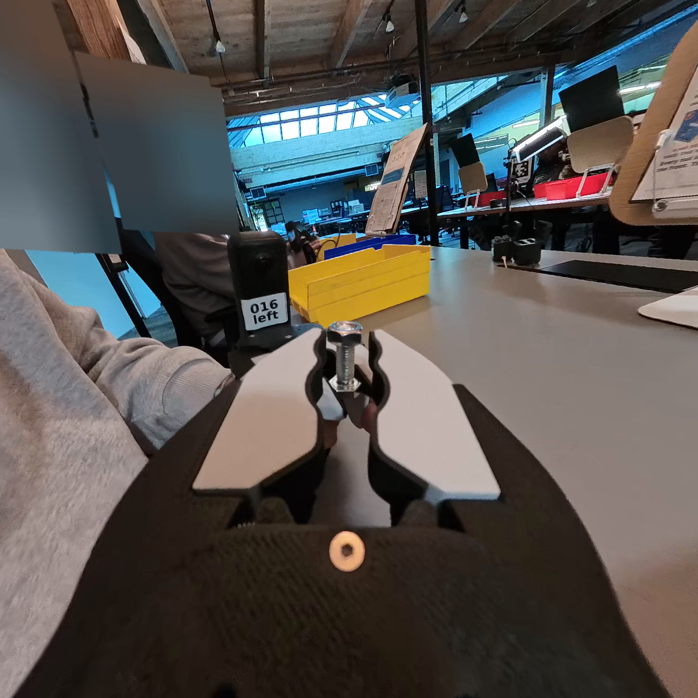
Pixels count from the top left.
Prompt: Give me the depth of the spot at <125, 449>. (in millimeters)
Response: 277

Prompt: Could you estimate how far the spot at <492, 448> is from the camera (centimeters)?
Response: 7.5

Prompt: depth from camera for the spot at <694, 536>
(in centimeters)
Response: 16.9

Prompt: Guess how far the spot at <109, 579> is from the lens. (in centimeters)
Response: 5.0

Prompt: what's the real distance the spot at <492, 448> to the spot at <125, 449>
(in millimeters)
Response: 327

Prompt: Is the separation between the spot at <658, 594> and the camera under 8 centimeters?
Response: No.

